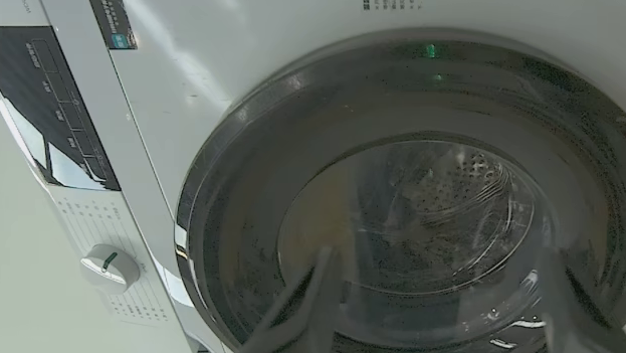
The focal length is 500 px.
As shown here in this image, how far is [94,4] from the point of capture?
1.416 ft

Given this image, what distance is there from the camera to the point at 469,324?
0.601m

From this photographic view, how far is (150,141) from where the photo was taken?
1.601 ft

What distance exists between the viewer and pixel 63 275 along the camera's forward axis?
141.6 cm

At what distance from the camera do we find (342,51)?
1.255 ft

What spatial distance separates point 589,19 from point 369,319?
42.2 centimetres

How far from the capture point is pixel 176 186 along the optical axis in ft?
1.675

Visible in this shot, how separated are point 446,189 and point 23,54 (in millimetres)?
387

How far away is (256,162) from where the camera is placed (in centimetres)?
44.4

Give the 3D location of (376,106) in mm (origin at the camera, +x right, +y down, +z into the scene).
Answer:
(50, -56, 404)

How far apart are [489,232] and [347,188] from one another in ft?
0.580

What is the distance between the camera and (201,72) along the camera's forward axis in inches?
17.53

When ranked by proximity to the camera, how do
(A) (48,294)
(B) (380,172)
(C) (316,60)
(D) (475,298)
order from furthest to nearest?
(A) (48,294), (D) (475,298), (B) (380,172), (C) (316,60)

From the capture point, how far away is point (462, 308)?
0.603 metres

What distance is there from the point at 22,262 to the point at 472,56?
1.372 metres

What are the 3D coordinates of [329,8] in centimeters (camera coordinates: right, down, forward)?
(1.4, -12.7, 40.3)

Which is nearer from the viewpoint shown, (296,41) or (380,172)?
(296,41)

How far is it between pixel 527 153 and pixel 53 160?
43.7cm

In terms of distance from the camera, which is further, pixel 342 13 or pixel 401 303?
pixel 401 303

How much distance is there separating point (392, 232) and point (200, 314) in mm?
221

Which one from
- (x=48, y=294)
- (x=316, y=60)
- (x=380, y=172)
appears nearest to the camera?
(x=316, y=60)

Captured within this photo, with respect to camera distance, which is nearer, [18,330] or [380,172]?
[380,172]

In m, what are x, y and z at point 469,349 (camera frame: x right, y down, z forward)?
(0.193, 0.218, 0.588)
